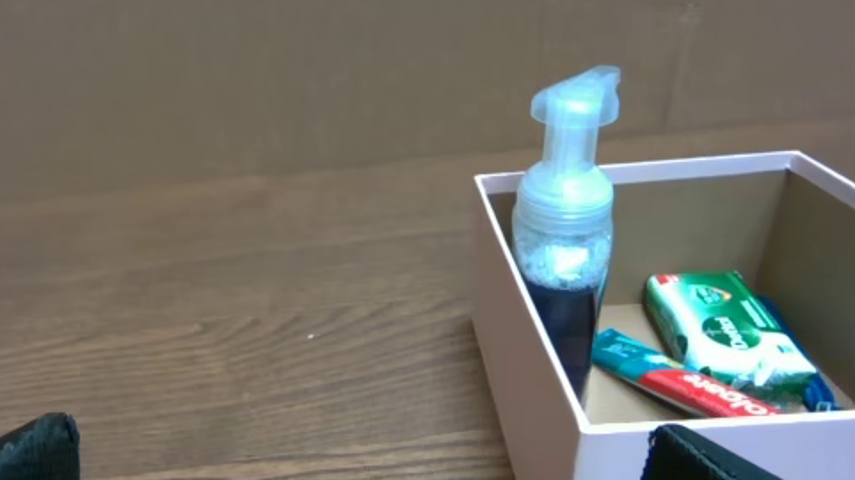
Prompt: How far past the fingertips, in the pointing direction, is the slanted toothpaste tube at 626,360?
Response: 18.7 centimetres

Prompt: how far away is the bottle at 564,205 from the camera in this shot
Response: 25.2 centimetres

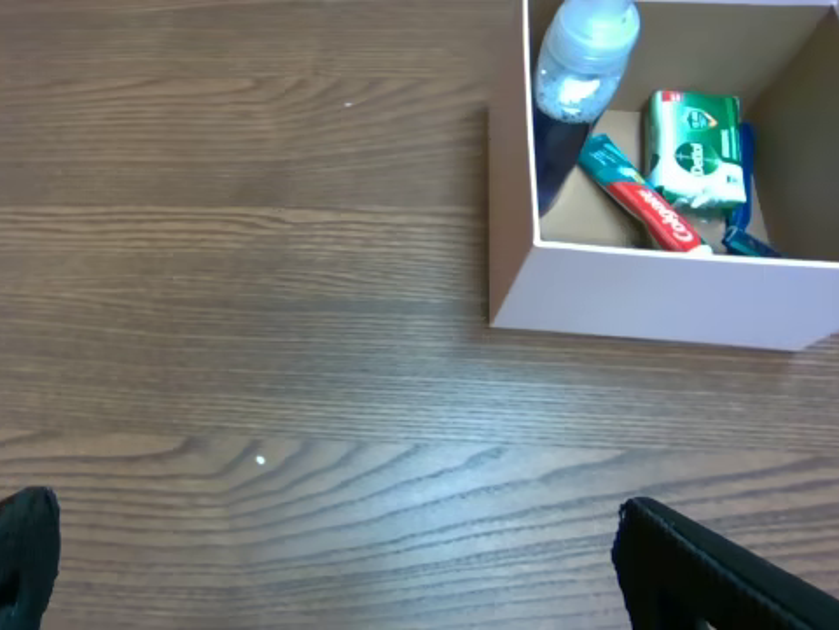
Prompt: How far past the fingertips, in the pointing direction, is the slanted toothpaste tube at 603,160?
Response: 32.4 centimetres

Prompt: how far away is the bottle at 595,27 from the camera in this shot
Response: 27.8 centimetres

